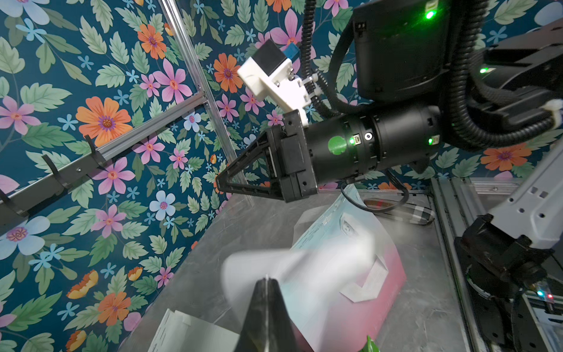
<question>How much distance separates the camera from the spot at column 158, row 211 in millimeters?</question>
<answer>approx. 615 mm</answer>
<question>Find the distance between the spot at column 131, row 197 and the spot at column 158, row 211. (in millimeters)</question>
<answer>approx. 94 mm</answer>
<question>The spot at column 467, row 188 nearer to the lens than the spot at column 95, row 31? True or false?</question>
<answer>false</answer>
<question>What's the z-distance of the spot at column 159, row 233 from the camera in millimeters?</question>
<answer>approx. 617 mm</answer>
